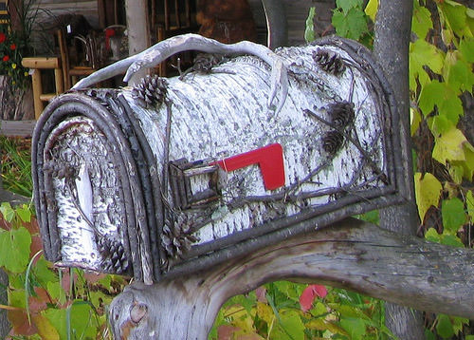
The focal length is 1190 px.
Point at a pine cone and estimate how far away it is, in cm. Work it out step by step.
Location: (177, 237)
Edges: (167, 261), (183, 216)
Size in the image = sqrt((183 - 167)^2 + (261 - 216)^2) = 48 px
Real size: about 6.4 cm
Depth = focal length * real size / size in the image = 1190 * 6.4 / 48 = 158.7 cm
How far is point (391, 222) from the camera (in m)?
2.441
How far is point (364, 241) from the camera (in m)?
1.904
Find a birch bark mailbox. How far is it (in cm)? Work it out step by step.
Location: (212, 155)
Edges: (36, 198), (394, 112)
Size in the image = sqrt((394 - 36)^2 + (198 - 112)^2) = 368 px
Real size: about 51.4 cm
Depth = focal length * real size / size in the image = 1190 * 51.4 / 368 = 166.2 cm
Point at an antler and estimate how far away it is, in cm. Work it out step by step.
Location: (197, 46)
Edges: (76, 84), (284, 63)
Size in the image = sqrt((284 - 76)^2 + (84 - 63)^2) = 209 px
Real size: about 30.4 cm
Depth = focal length * real size / size in the image = 1190 * 30.4 / 209 = 173.1 cm
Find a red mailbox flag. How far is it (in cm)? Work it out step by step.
Location: (264, 163)
Edges: (218, 160), (283, 168)
Size in the image = sqrt((283 - 218)^2 + (168 - 160)^2) = 65 px
Real size: about 9.3 cm
Depth = focal length * real size / size in the image = 1190 * 9.3 / 65 = 170.3 cm
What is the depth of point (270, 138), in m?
1.690
